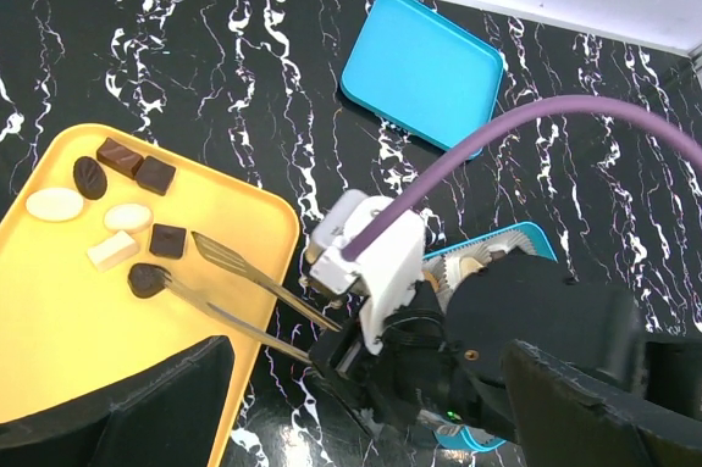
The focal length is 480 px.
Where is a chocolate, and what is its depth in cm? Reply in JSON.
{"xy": [115, 155], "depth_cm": 40.8}
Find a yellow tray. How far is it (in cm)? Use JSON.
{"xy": [66, 331], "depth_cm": 37.2}
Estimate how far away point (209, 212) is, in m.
0.439
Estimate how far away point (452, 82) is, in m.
0.593
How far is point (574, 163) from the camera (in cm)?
63.5
